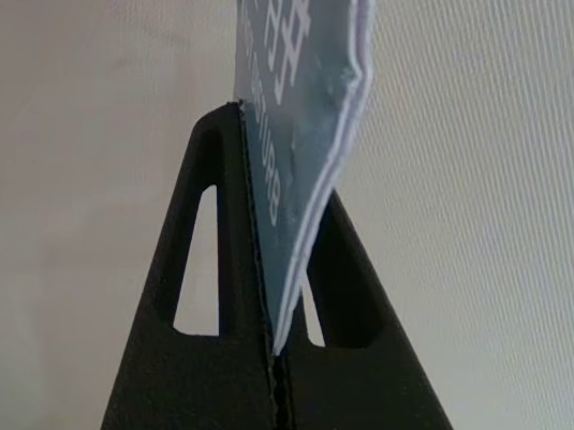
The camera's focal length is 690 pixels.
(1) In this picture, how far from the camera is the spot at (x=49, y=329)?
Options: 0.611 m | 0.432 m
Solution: 0.432 m
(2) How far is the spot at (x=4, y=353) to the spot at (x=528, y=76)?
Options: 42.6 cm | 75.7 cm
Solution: 42.6 cm
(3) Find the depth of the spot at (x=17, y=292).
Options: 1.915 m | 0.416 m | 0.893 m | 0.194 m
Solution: 0.416 m
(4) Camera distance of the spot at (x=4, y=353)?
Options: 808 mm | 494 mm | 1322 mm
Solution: 494 mm
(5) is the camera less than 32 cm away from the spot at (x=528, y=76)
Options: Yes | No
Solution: Yes
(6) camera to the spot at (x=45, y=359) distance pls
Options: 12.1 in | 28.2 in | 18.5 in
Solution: 18.5 in
